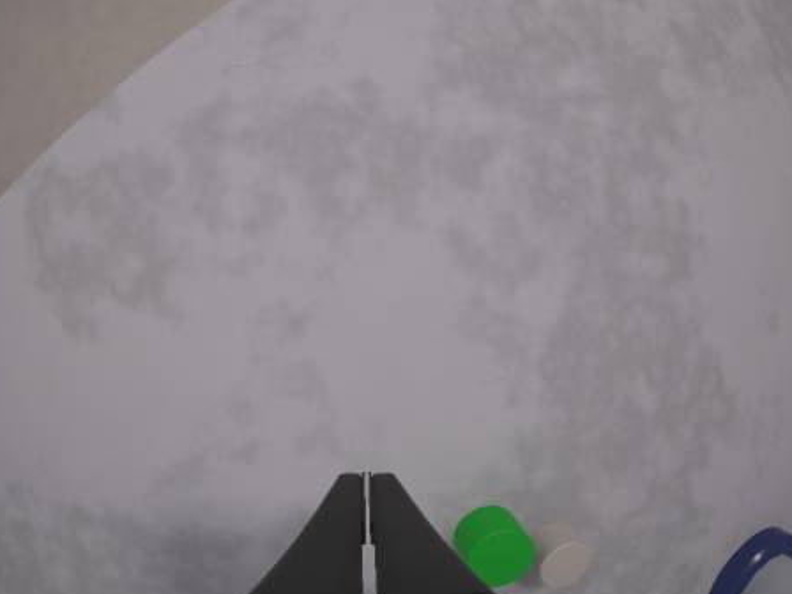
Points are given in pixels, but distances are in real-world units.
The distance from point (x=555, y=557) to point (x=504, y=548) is 0.03m.
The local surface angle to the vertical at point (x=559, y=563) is 89 deg.
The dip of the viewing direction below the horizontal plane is 83 deg.
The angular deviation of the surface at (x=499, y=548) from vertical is 90 deg.
